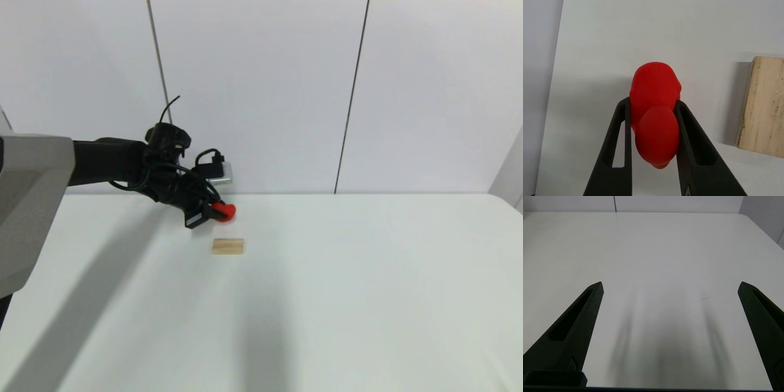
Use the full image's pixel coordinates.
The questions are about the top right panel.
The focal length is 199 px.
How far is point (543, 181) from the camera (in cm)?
22.4
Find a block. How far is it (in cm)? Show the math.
Location: (773, 106)
Edge pixels: (762, 153), (783, 58)
Apparent size = sqrt((783 - 762)^2 + (153 - 58)^2) = 97 px
Real size ≈ 6.1 cm
Depth = focal length * real size / apparent size = 199 * 6.1 / 97 = 12.5 cm
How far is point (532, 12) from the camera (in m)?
0.184
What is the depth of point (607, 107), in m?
0.190
